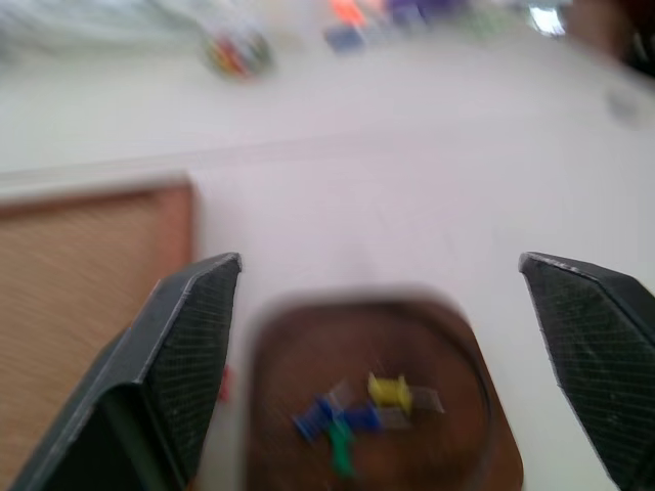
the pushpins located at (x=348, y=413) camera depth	5.5 inches
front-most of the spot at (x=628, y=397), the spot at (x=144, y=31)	the spot at (x=628, y=397)
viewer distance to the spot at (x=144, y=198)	8.5 inches
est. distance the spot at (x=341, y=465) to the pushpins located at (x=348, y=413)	0.7 inches
